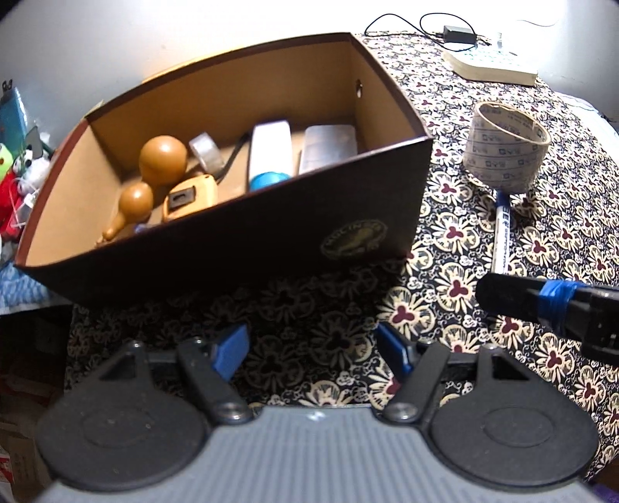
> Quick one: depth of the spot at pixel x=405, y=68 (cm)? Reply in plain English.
From where the picture was taken, the spot at pixel x=405, y=68 is about 37.2 cm away.
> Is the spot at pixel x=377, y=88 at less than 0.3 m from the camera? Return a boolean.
true
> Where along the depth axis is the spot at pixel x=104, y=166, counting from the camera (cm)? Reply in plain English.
The camera is separated from the spot at pixel x=104, y=166 by 27.1 cm.
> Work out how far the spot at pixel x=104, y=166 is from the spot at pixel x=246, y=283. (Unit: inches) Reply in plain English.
Going straight from the spot at pixel x=104, y=166 to the spot at pixel x=246, y=283 covers 10.1 in.
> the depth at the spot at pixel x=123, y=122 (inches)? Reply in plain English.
From where the picture was taken, the spot at pixel x=123, y=122 is about 10.0 in away.
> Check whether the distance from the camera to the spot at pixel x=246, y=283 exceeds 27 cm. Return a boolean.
false
